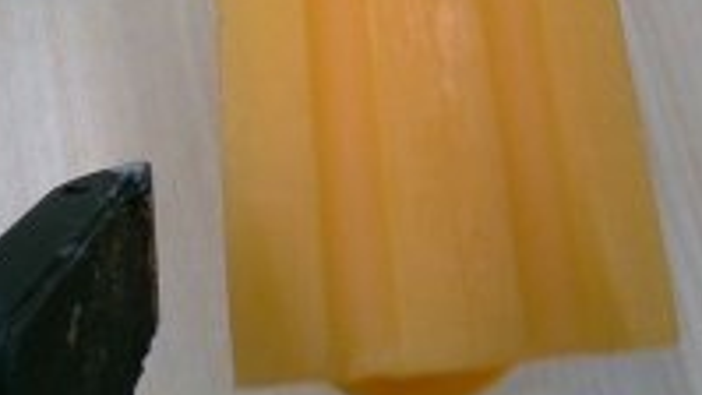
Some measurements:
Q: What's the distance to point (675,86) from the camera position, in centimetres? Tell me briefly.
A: The camera is 22.5cm from point (675,86).
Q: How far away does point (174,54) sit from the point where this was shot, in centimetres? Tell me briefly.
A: Somewhere near 21.6cm.
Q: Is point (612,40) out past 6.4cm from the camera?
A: Yes.
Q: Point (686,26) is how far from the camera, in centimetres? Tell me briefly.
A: The depth is 22.9cm.
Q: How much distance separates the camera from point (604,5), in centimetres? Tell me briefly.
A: Approximately 13.2cm.
